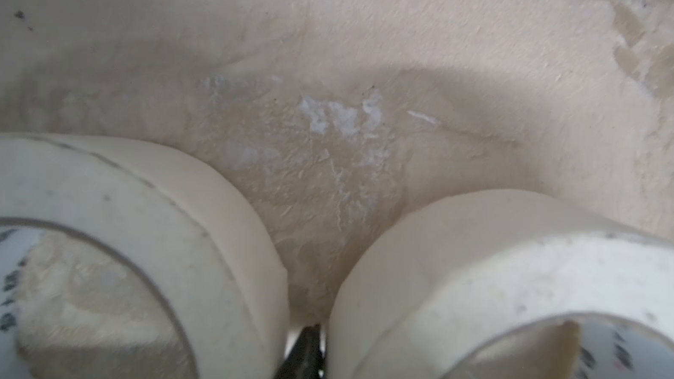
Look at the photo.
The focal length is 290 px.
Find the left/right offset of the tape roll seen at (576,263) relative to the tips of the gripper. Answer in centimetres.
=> Around 4.5 centimetres to the right.
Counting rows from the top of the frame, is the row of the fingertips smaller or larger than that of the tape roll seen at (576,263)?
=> The row number is larger for the fingertips.
